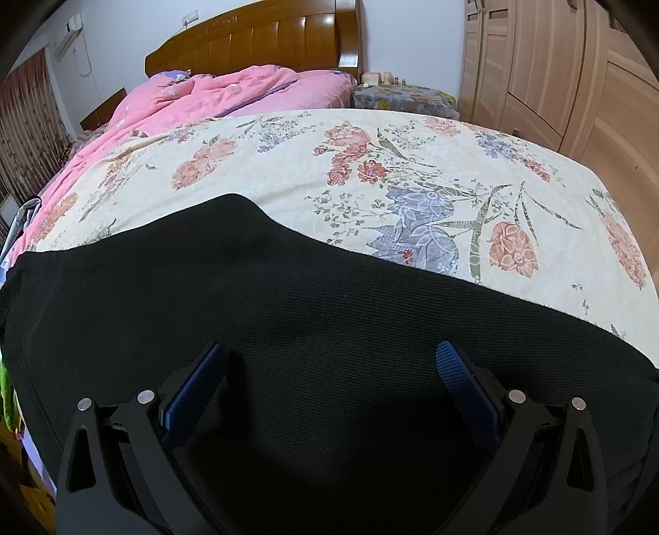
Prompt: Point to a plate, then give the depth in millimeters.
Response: plate not found

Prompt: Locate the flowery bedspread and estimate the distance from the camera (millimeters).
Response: (370, 164), 221 millimeters

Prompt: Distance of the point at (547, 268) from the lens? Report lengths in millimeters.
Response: 138 millimeters

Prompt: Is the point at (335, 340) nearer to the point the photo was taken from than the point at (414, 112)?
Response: yep

